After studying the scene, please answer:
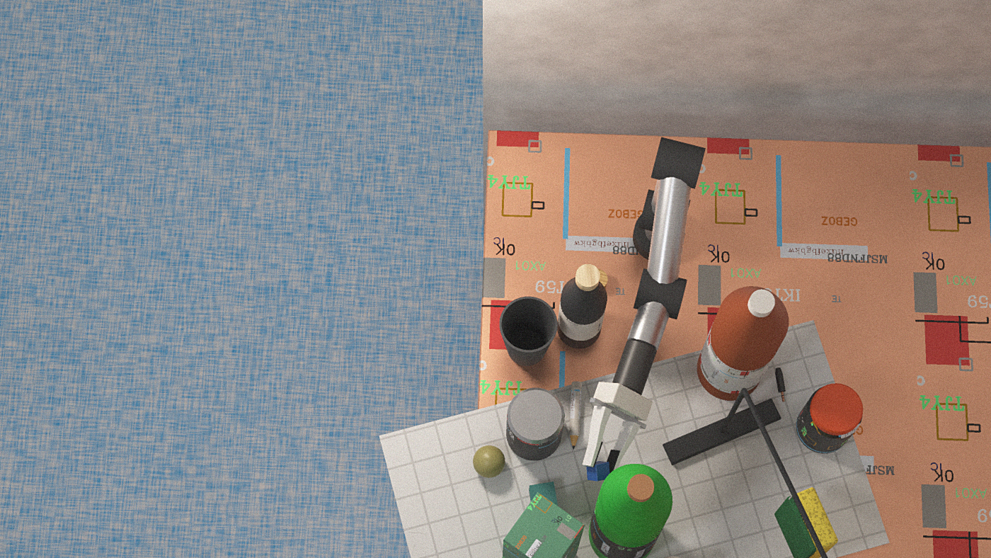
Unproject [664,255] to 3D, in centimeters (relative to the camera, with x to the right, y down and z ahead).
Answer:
(21.3, -3.0, 232.1)

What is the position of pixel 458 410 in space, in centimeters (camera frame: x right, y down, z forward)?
(-6.7, 23.7, 332.5)

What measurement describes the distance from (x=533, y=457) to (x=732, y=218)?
44.5 cm

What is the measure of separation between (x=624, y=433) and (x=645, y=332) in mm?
129

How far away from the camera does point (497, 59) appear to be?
2.533 m

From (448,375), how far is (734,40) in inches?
43.35

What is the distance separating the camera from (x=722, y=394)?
2.449 metres

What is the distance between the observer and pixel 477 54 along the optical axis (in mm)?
3540

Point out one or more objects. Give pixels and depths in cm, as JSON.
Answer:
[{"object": "bottle", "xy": [582, 308], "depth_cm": 234.5}, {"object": "plug", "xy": [780, 382], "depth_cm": 246.9}]

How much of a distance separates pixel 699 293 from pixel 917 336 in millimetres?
302

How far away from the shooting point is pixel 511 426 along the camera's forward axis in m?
2.348

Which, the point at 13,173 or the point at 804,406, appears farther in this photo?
the point at 13,173

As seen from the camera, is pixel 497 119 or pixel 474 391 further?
pixel 474 391

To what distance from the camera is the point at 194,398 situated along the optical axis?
3.329m

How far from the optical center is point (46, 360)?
131.88 inches

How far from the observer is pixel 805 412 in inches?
93.65

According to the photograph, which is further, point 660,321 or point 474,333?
point 474,333

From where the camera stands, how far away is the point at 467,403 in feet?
10.921
